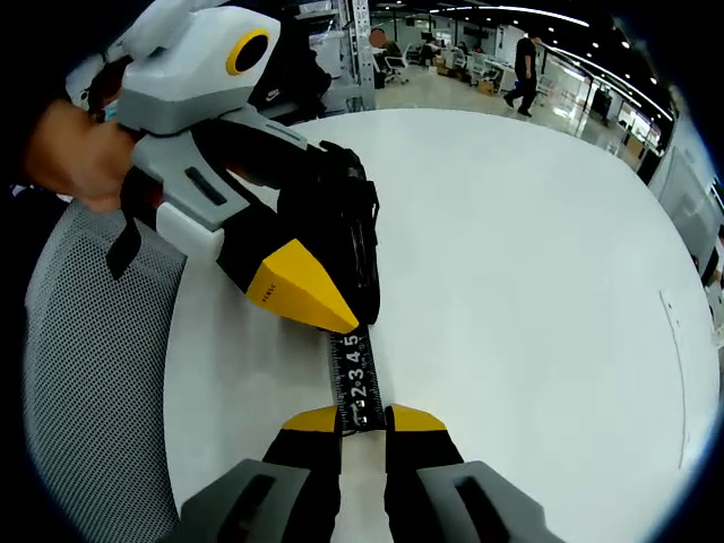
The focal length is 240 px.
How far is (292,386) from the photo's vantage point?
138 millimetres

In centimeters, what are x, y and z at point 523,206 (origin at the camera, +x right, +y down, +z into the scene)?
(16.7, -8.6, 20.1)

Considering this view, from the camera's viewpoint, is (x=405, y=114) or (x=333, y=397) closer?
(x=333, y=397)

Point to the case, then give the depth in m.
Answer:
(352,238), 0.106 m

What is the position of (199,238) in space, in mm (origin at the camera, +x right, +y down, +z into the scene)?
(-63, -19, 75)

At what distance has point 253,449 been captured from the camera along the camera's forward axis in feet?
0.384

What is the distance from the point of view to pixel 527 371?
4.98 inches

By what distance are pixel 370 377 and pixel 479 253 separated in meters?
0.130

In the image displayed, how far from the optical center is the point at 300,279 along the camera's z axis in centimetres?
9.2

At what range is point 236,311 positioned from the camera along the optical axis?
16.8cm

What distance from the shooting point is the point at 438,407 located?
0.124 meters

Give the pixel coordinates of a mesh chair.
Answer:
[92, 375]

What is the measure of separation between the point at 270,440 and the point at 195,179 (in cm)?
15.1

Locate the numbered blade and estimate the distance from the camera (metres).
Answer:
(356, 379), 0.111 metres

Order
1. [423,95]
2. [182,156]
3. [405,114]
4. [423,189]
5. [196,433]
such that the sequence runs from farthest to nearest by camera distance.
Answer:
[423,95]
[405,114]
[423,189]
[196,433]
[182,156]

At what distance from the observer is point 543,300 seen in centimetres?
15.0

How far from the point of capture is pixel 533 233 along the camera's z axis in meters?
0.182

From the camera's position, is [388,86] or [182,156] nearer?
[182,156]

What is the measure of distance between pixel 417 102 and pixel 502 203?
3.028m

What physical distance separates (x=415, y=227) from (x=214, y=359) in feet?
0.630
